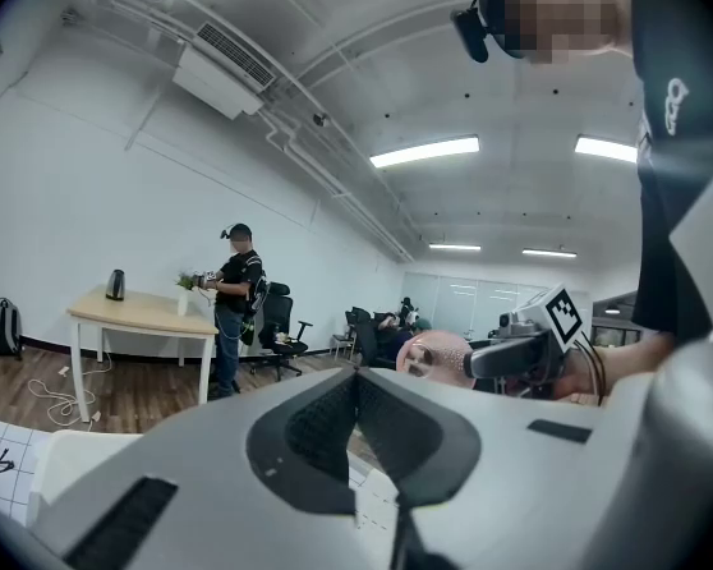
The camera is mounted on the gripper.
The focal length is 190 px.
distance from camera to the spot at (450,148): 1.59 m
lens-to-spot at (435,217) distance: 4.81 m
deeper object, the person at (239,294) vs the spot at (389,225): the spot at (389,225)
